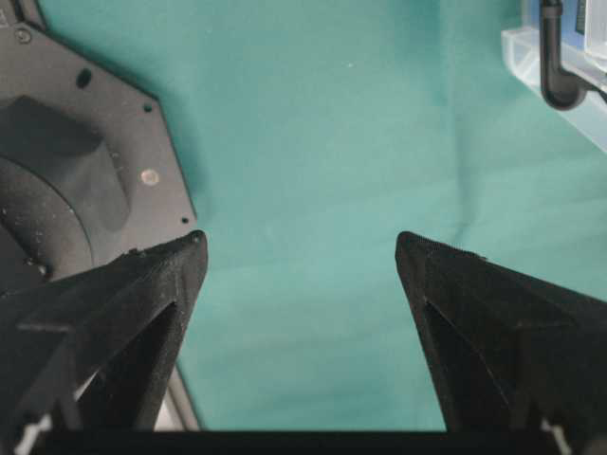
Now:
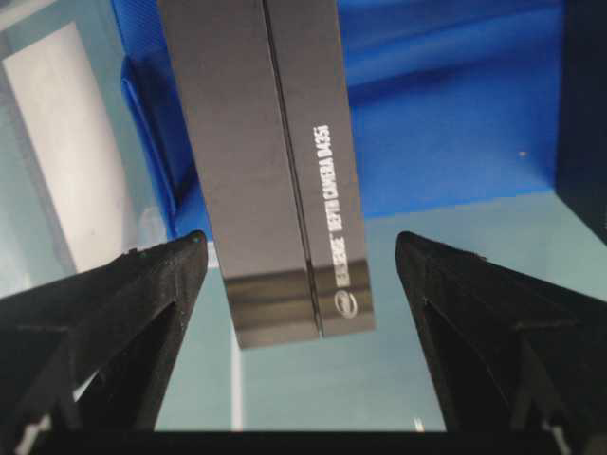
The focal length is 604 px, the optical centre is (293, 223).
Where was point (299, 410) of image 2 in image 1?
[585, 241]
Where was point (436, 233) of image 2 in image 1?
out of view
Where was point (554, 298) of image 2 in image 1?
on the gripper
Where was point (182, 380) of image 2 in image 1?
[492, 210]
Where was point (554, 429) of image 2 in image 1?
on the gripper
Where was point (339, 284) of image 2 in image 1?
out of view
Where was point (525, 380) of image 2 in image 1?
on the gripper
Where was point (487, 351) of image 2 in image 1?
on the gripper
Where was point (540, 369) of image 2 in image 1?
on the gripper
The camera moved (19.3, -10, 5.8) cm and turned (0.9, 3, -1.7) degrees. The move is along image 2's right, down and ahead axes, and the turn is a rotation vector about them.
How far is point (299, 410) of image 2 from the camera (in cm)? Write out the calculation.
Same point in image 1: (585, 241)
Lens distortion: small
Without the rotation = (585, 241) rotated by (-0.9, -3, 1.7) degrees = (546, 258)
Disparity in x = 546 - 299 = 247 px
Pixels from centre = 546 - 293 = 253 px
Depth = (focal length * move right - pixels from centre * move ahead) / disparity = (604 * 19.3 - 253 * 5.8) / 247 = (11657.2 - 1467.4) / 247 = 10189.8 / 247 = 41.3 cm
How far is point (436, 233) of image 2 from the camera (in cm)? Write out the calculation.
Same point in image 1: out of view, so can't triangulate
Estimated depth ≈ 29.7 cm
